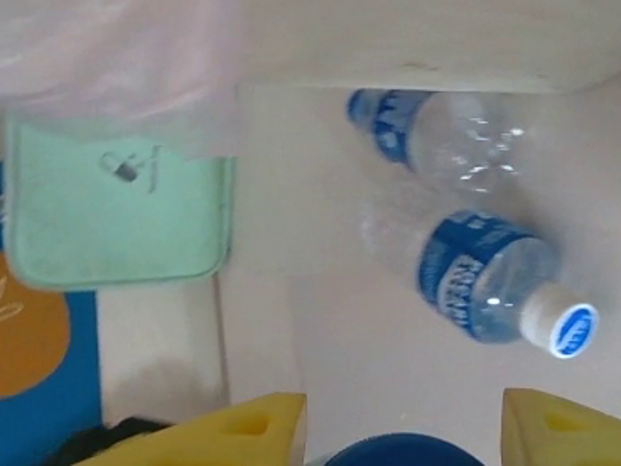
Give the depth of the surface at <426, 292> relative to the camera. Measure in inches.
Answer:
About 14.1 in
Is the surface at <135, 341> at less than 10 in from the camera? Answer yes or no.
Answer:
No
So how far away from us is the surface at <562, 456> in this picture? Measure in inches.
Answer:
About 2.8 in
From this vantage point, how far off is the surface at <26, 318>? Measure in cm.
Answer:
About 80.1 cm
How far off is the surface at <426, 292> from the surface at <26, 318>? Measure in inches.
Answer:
About 23.2 in
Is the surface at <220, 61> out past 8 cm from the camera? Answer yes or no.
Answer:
Yes
